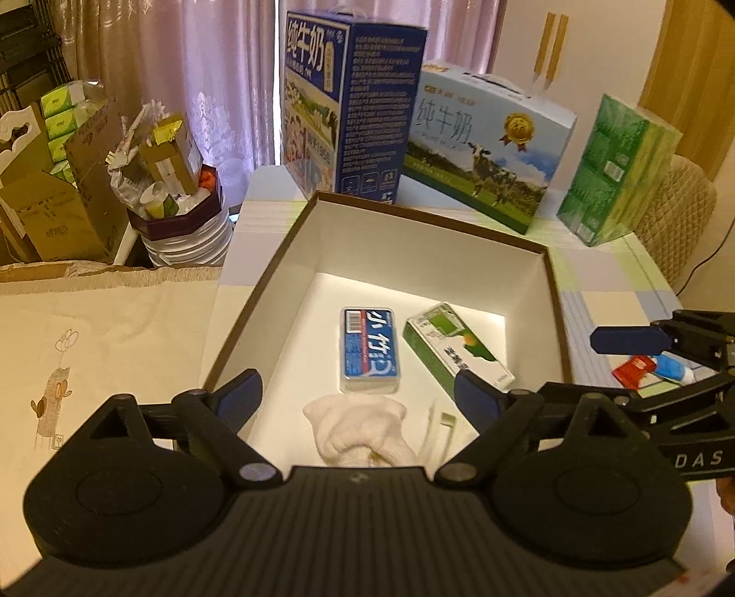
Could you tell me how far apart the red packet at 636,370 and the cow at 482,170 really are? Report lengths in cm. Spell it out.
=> Thirty-seven centimetres
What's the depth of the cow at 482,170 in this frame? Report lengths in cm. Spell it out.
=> Forty-nine centimetres
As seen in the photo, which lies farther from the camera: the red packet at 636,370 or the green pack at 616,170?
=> The green pack
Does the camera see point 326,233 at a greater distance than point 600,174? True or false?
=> False
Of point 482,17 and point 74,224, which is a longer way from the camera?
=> Point 482,17
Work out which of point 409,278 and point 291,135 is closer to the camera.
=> Point 409,278
